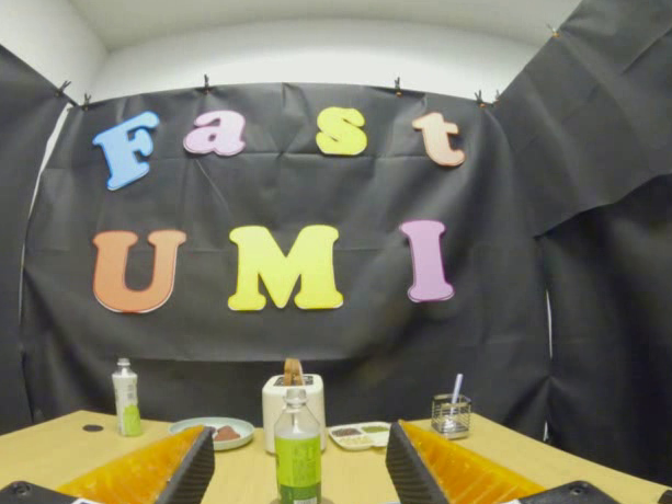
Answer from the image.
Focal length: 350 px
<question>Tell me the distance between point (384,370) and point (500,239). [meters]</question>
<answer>The distance of point (384,370) from point (500,239) is about 0.637 meters.</answer>
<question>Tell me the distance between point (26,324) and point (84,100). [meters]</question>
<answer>The distance of point (26,324) from point (84,100) is about 1.059 meters.</answer>
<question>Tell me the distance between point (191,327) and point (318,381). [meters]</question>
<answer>The distance of point (191,327) from point (318,381) is about 0.440 meters.</answer>
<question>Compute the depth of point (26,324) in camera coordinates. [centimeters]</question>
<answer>Point (26,324) appears at a camera distance of 73.0 centimeters.</answer>
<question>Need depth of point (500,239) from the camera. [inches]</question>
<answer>Point (500,239) lies at roughly 44.0 inches from the camera.</answer>
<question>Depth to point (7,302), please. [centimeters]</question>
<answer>Relative to the camera, point (7,302) sits at a depth of 67.7 centimeters.</answer>
